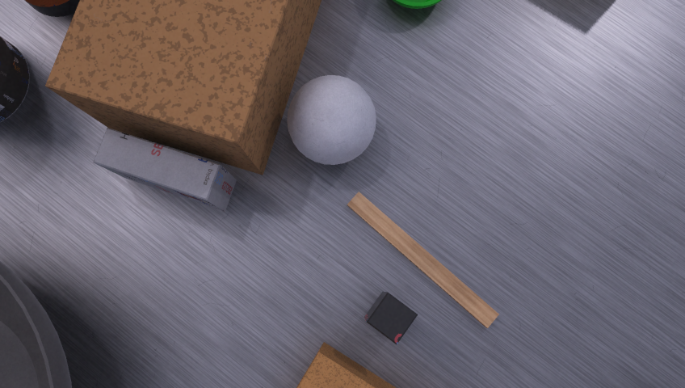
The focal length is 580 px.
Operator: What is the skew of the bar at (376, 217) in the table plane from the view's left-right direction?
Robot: roughly 42 degrees
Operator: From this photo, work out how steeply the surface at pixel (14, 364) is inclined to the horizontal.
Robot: roughly 0 degrees
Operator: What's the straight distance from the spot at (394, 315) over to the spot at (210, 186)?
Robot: roughly 0.130 meters
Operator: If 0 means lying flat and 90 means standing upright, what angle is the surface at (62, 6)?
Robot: roughly 89 degrees
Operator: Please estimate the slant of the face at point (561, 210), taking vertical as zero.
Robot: roughly 90 degrees
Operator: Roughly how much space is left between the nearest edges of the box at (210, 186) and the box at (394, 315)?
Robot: roughly 0.116 meters
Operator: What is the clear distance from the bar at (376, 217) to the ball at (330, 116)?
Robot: roughly 0.023 meters
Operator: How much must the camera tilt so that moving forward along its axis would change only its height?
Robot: roughly 9 degrees
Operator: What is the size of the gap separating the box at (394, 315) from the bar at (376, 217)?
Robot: roughly 0.025 meters
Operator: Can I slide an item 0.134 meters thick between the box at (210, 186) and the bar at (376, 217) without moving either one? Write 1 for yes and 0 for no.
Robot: 0
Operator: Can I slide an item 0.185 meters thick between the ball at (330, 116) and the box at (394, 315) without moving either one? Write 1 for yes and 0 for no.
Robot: 0
